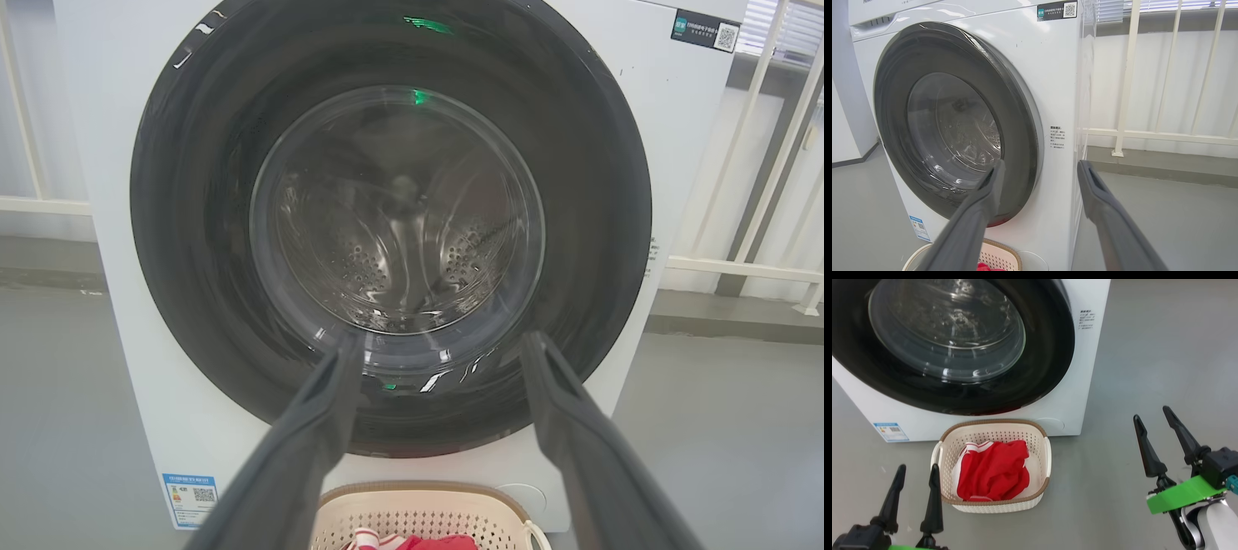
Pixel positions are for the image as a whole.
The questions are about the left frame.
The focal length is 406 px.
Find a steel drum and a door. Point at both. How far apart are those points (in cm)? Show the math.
Steel drum: pixel (401, 229), depth: about 44.6 cm
Door: pixel (592, 203), depth: about 37.5 cm
Offset across the image: about 18.5 cm
Depth offset = 44.6 - 37.5 = 7.1 cm
Total distance = sqrt(offset across the image^2 + depth offset^2) = sqrt(18.5^2 + 7.1^2) = 19.8 cm
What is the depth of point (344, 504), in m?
0.522
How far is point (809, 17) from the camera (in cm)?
115.3
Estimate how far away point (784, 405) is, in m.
1.034
